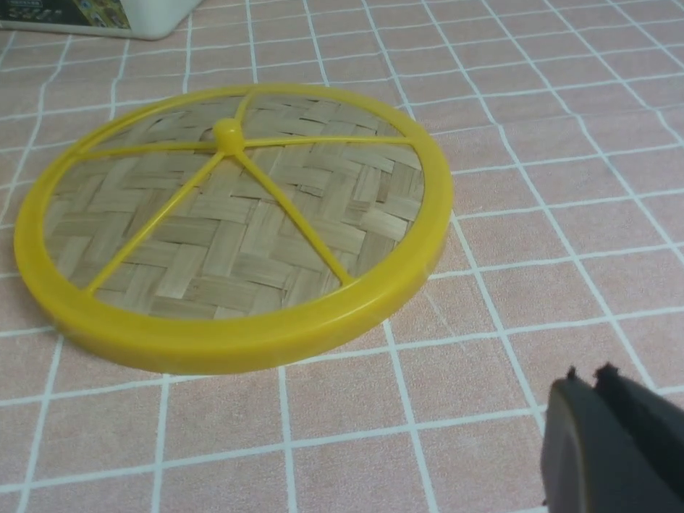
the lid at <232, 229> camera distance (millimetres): 313
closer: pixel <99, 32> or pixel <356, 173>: pixel <356, 173>
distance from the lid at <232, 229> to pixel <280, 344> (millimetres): 69
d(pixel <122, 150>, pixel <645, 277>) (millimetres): 279
